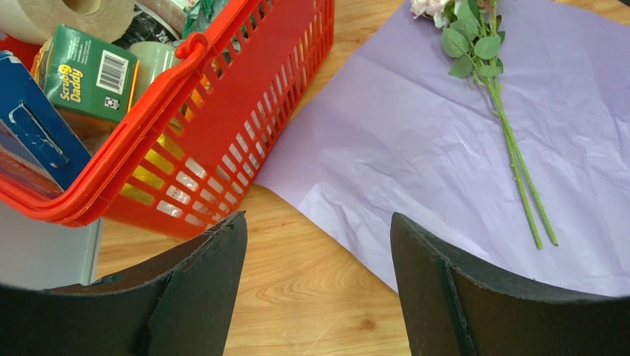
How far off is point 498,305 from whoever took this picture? Roughly 0.060 metres
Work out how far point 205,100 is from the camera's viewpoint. Roughly 0.276 metres
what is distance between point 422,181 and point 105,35 Roughly 0.403 metres
